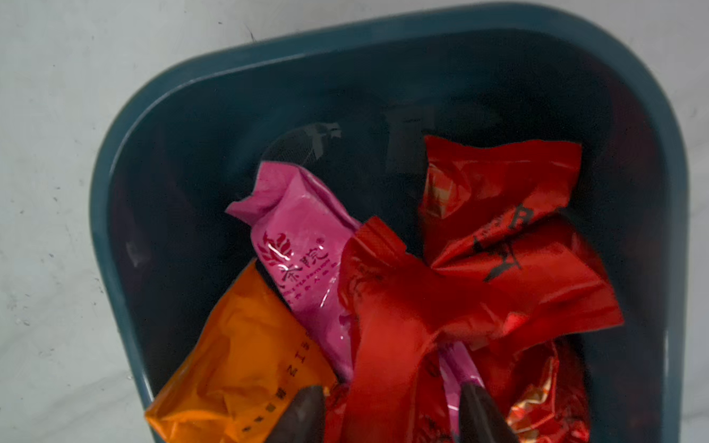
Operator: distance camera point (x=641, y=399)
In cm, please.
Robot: Roughly 10.3 centimetres from the viewpoint.
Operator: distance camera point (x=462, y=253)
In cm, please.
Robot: Roughly 11.5 centimetres from the viewpoint.
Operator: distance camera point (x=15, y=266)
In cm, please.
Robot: Roughly 20.2 centimetres from the viewpoint.
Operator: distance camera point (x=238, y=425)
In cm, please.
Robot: Roughly 12.5 centimetres from the viewpoint.
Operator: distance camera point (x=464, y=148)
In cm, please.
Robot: Roughly 12.3 centimetres from the viewpoint.
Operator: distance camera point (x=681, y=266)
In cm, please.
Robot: Roughly 8.2 centimetres from the viewpoint.
